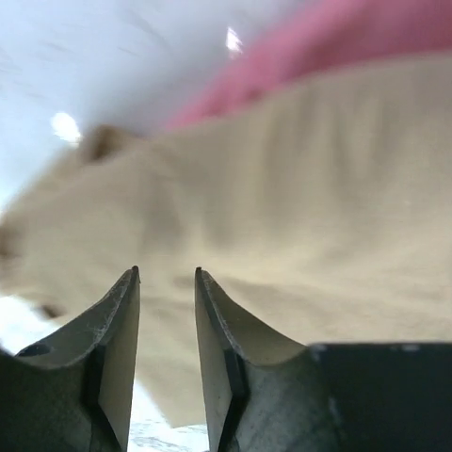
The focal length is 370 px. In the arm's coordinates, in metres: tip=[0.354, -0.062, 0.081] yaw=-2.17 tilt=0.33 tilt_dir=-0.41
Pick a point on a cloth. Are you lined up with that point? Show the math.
Cloth: pixel (335, 33)
Spot straight below the gripper: (174, 201)
Offset right in the image ≈ 0.063 m
Offset up in the image ≈ 0.087 m
Image right, in the arm's axes = (cos(yaw), sin(yaw)) = (cos(-2.17), sin(-2.17)) = (-0.564, -0.826)
Image up, in the arm's axes = (-sin(yaw), cos(yaw)) = (0.826, -0.564)
Move = offset right × image right + offset up × image up = 0.063 × (-0.564, -0.826) + 0.087 × (0.826, -0.564) = (0.036, -0.101) m
New position = tip + move = (0.354, -0.062) + (0.036, -0.101) = (0.390, -0.163) m
Length of the move = √(0.036² + (-0.101)²) = 0.107 m
Lined up (within 0.02 m)? 0.107 ≥ 0.02, so no
